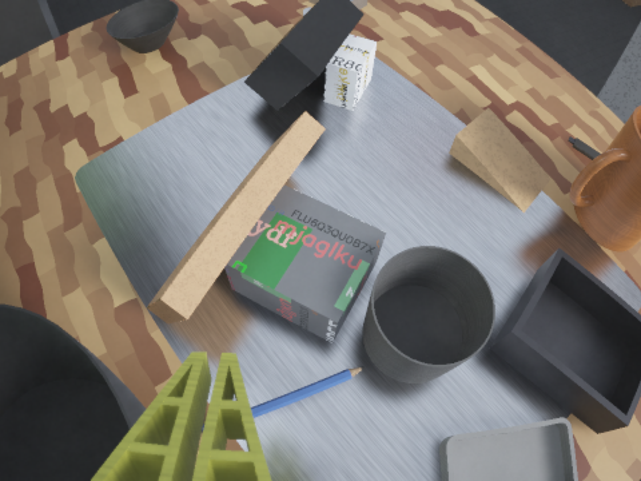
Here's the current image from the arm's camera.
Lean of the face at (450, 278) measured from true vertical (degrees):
2°
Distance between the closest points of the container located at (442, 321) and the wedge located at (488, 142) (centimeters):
12.3 centimeters
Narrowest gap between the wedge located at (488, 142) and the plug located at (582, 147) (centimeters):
6.5 centimeters
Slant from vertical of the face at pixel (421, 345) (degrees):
90°
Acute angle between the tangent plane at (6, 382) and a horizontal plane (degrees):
80°
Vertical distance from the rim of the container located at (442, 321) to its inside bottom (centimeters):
5.4 centimeters
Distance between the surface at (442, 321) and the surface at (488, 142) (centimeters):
18.1 centimeters
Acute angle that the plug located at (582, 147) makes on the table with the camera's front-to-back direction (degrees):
58°
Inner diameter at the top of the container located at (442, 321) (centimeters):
7.7 centimeters
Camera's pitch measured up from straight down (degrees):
30°
